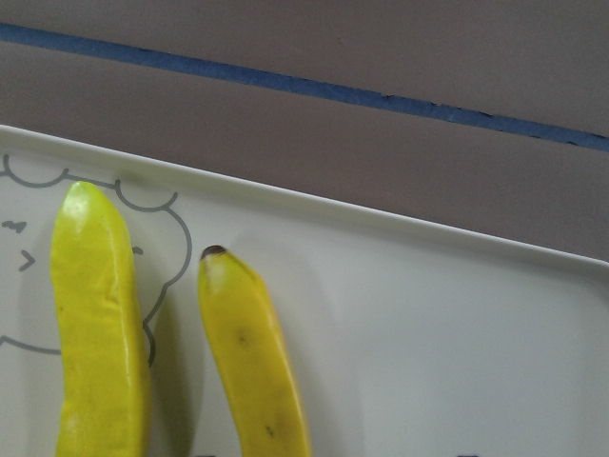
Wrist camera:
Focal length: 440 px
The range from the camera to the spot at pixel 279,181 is 23.7 cm.
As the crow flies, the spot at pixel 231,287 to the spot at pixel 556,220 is 19.0 cm.
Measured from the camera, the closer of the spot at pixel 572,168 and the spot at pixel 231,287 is the spot at pixel 231,287.
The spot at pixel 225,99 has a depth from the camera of 24.1 cm.
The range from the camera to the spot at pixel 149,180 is 22.6 cm.
